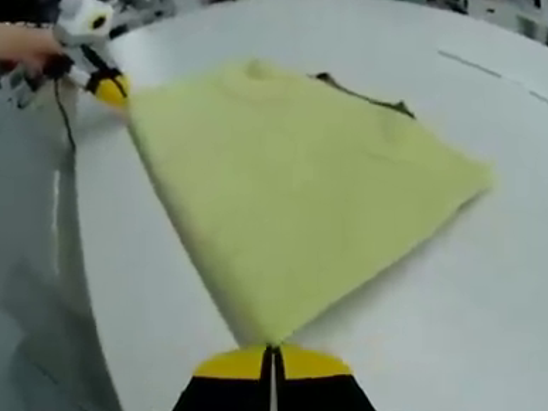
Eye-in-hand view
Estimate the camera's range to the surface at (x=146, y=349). approximately 5.5in
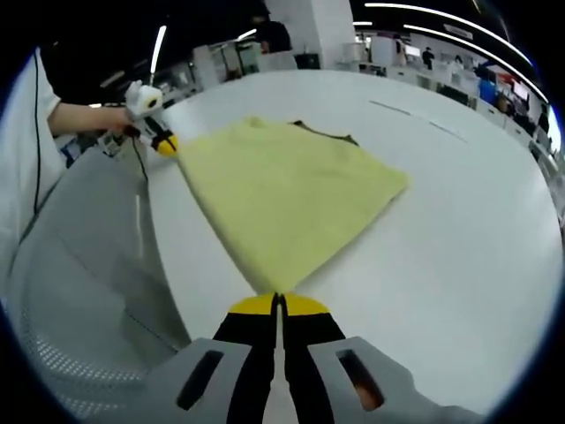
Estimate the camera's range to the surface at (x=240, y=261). approximately 6.4in
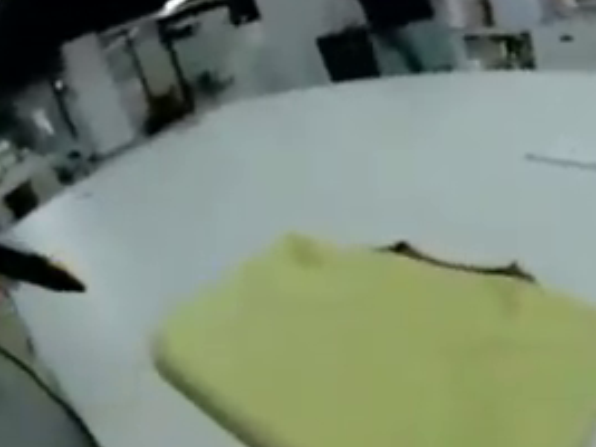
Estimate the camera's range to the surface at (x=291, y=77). approximately 139.1in
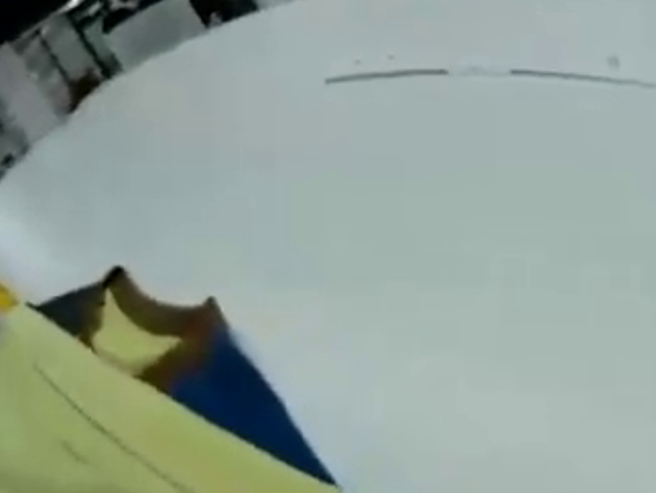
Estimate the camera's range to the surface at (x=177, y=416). approximately 6.3in
